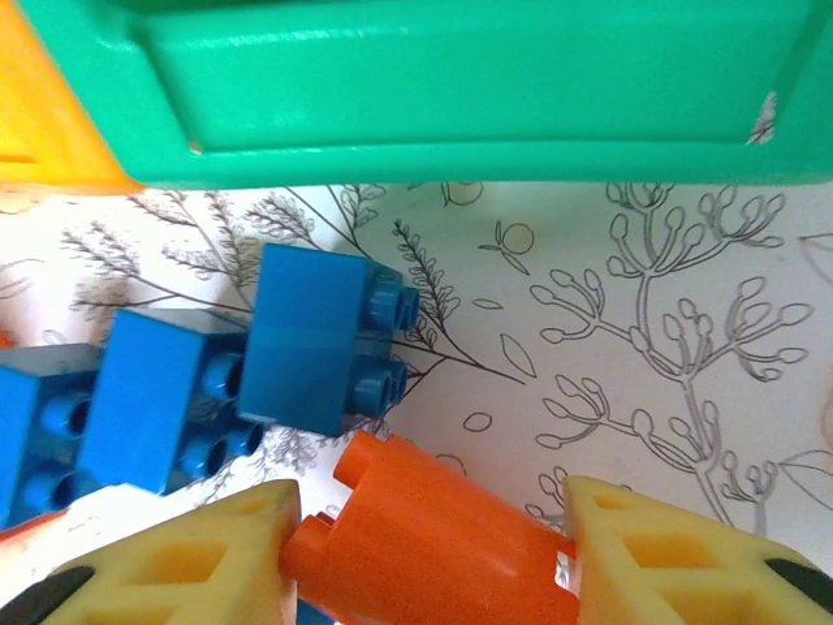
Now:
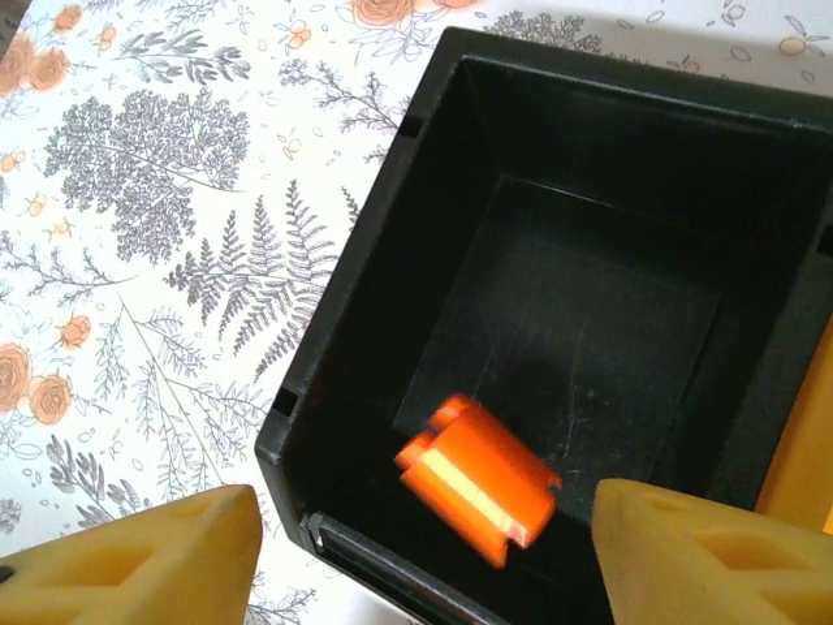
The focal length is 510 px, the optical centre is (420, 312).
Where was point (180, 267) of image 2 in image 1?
out of view
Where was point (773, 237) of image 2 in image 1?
out of view
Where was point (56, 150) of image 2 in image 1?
out of view
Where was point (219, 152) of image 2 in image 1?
out of view
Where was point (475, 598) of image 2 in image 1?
out of view
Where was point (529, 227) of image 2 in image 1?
out of view
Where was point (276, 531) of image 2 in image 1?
out of view
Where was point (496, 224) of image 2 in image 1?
out of view
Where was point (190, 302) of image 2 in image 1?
out of view
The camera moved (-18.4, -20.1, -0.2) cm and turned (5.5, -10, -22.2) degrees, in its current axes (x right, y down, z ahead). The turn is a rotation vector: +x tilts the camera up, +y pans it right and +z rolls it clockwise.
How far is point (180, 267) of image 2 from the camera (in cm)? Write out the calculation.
Same point in image 1: out of view, so can't triangulate
Depth by eye ≈ 26.9 cm
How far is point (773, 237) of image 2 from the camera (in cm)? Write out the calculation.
Same point in image 1: out of view, so can't triangulate
Depth by eye ≈ 15.8 cm
